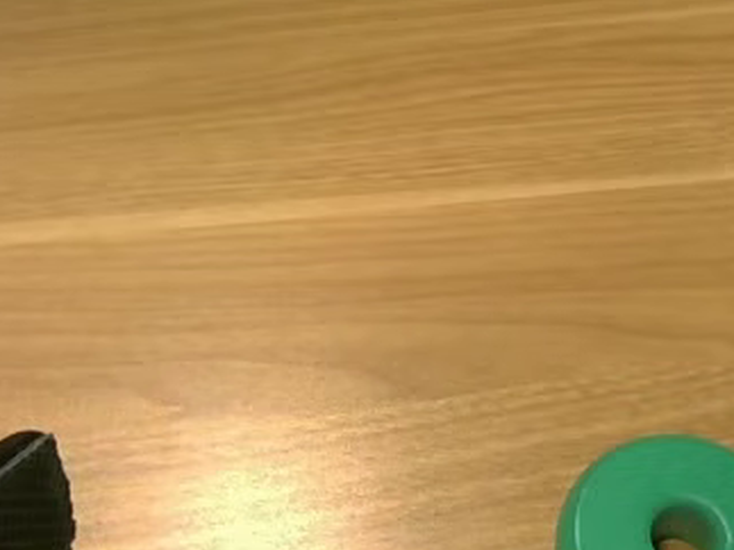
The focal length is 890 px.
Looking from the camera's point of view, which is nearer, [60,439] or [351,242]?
[60,439]

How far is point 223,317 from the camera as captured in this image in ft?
0.947

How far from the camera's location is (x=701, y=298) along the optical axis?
0.267 m

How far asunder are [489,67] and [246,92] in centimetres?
10.1

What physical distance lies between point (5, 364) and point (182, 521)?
3.31 inches

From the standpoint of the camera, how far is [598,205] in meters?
0.300

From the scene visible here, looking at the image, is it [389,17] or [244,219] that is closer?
[244,219]

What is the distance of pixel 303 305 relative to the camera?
11.31 inches

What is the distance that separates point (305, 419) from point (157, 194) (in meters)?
0.117

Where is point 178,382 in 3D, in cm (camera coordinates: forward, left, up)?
(27.4, 5.4, -3.1)

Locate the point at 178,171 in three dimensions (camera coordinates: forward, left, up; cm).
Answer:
(34.1, 7.0, 3.9)

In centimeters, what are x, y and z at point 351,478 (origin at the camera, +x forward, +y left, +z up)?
(24.4, 0.3, -5.3)

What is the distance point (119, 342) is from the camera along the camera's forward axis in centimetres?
28.7

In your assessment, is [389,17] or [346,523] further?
[389,17]

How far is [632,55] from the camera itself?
1.173 ft

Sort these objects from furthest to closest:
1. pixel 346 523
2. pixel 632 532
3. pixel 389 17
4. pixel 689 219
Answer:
pixel 389 17
pixel 689 219
pixel 346 523
pixel 632 532

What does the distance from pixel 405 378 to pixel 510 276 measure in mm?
49

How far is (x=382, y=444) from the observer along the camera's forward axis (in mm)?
250

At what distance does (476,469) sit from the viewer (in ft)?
0.788

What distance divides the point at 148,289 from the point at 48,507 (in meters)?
0.222

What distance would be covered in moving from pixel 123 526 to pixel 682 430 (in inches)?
5.85

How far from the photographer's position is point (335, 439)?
25.3cm

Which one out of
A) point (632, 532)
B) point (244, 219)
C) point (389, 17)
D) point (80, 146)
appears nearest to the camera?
point (632, 532)
